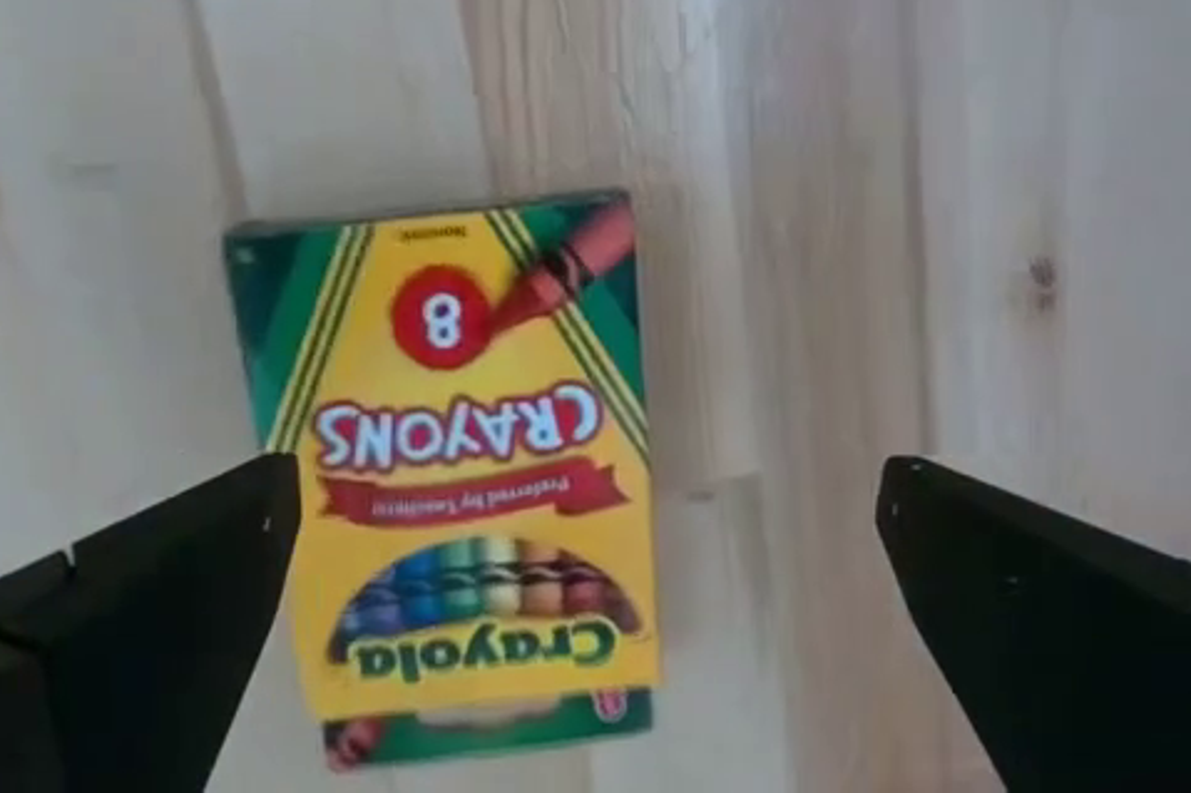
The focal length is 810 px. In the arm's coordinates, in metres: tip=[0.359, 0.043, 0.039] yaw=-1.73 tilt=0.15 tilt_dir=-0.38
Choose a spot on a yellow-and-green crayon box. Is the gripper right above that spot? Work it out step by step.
Yellow-and-green crayon box: pixel (463, 483)
Where the gripper would land: (569, 410)
Error right in the image: about -0.019 m
Error up in the image: about -0.014 m
Image right, in the arm's axes = (cos(yaw), sin(yaw)) = (cos(-1.73), sin(-1.73)) = (-0.159, -0.987)
Image up, in the arm's axes = (-sin(yaw), cos(yaw)) = (0.987, -0.159)
Move = error right * image right + error up * image up = -0.019 * (-0.159, -0.987) + (-0.014) * (0.987, -0.159) = (-0.011, 0.021) m
Target = tip + move = (0.359, 0.043) + (-0.011, 0.021) = (0.348, 0.064) m
Length of the move = sqrt((-0.011)^2 + 0.021^2) = 0.024 m
Lined up (within 0.02 m)? 0.024 >= 0.02, so no
